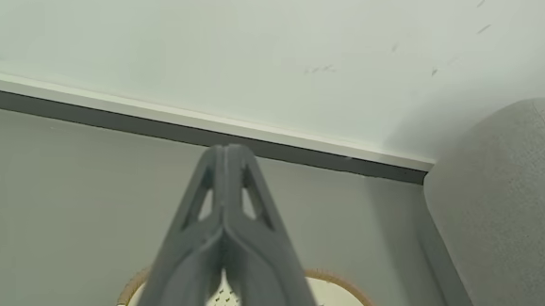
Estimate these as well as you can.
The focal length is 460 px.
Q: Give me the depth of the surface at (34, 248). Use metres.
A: 0.586 m
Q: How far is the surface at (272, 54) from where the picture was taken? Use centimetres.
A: 72.3 cm
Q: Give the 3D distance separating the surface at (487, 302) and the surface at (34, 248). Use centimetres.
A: 60.9 cm
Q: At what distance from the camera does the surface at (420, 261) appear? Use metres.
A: 0.818 m
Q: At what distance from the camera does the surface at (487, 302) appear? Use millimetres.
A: 629 mm
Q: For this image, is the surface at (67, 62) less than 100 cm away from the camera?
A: yes
